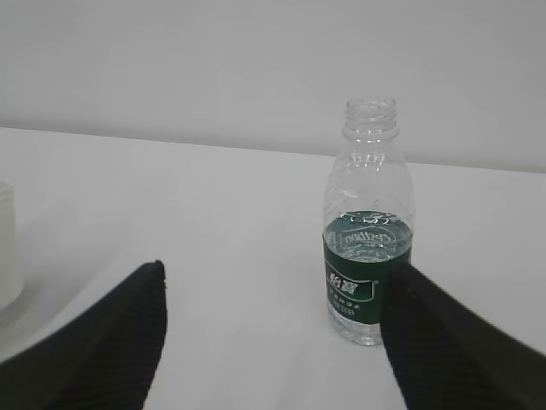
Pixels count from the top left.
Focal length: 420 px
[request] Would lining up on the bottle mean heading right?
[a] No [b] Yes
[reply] b
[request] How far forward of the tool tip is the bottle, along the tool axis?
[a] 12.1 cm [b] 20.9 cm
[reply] a
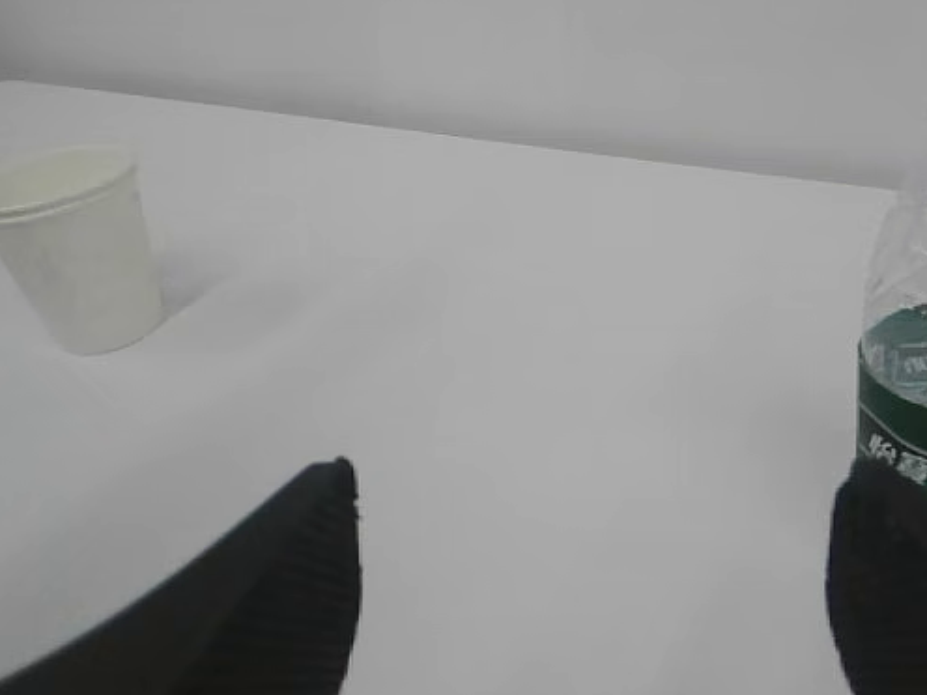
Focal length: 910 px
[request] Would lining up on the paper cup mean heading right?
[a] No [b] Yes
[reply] a
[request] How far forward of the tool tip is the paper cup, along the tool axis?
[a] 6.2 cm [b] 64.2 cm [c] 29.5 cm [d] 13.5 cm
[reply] c
